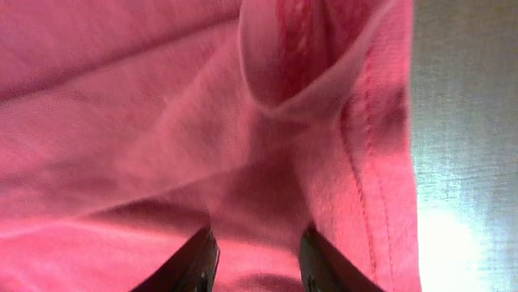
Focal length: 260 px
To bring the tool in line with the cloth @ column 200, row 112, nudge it left.
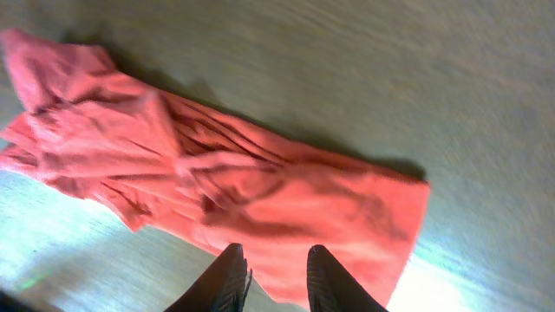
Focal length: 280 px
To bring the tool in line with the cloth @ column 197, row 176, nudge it left.
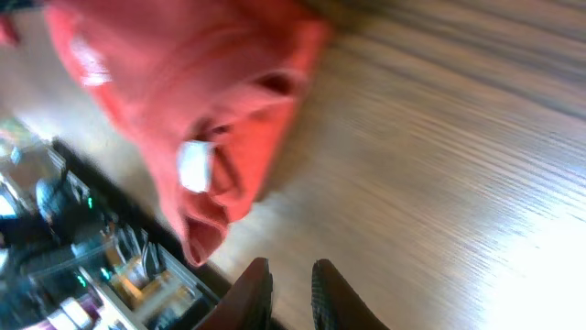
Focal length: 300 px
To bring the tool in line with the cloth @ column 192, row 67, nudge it left.
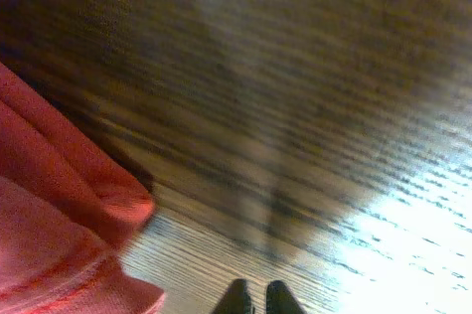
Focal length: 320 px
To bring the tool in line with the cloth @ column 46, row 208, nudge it left.
